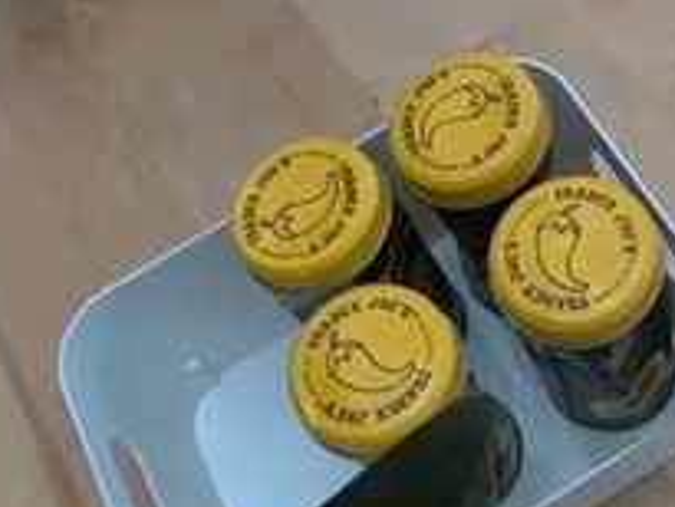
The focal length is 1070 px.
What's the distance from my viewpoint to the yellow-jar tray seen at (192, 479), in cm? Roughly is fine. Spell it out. Forty-one centimetres
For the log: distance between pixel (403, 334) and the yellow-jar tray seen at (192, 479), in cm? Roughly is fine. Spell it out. Fifteen centimetres
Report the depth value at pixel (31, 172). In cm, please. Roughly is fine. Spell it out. Fifty-three centimetres
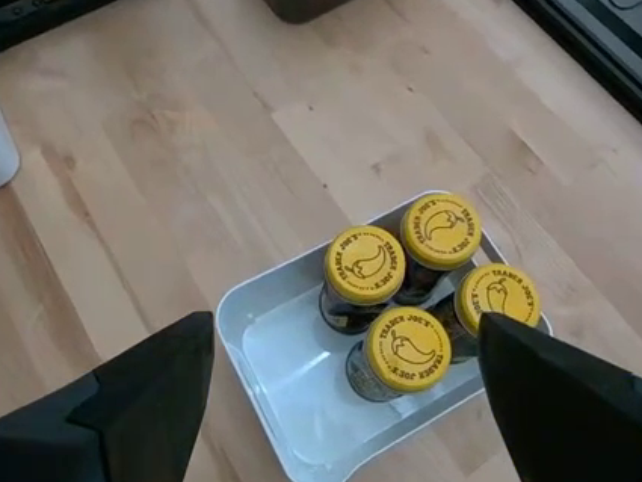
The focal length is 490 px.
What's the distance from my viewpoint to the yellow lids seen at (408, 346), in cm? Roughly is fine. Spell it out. Twenty-eight centimetres
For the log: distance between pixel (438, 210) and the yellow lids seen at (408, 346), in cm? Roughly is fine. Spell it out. Nine centimetres
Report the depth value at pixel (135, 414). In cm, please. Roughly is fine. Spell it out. Seven centimetres
